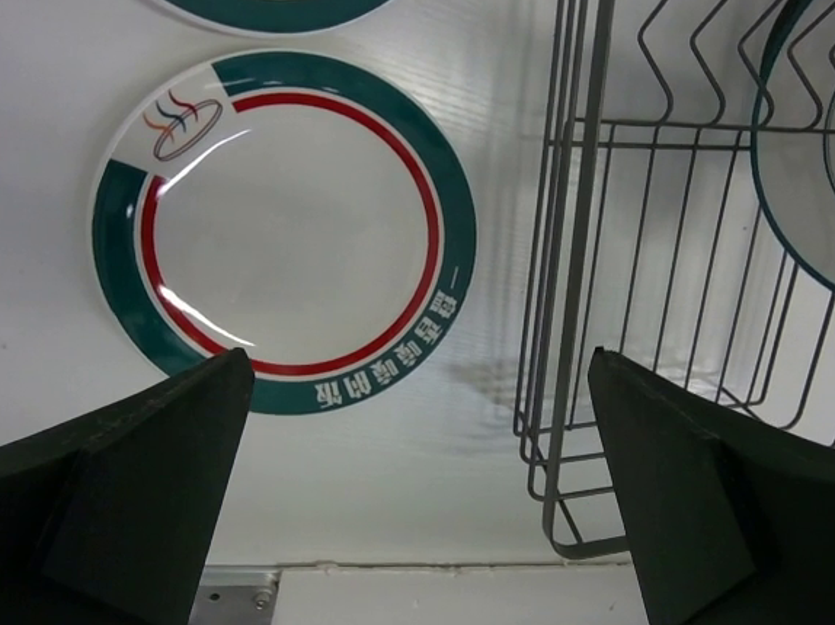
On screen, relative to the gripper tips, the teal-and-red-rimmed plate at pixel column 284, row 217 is higher.
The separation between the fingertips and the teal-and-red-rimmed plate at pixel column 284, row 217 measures 193 millimeters.
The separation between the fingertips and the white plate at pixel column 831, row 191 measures 271 millimeters.
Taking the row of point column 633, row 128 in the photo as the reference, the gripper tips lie below it.
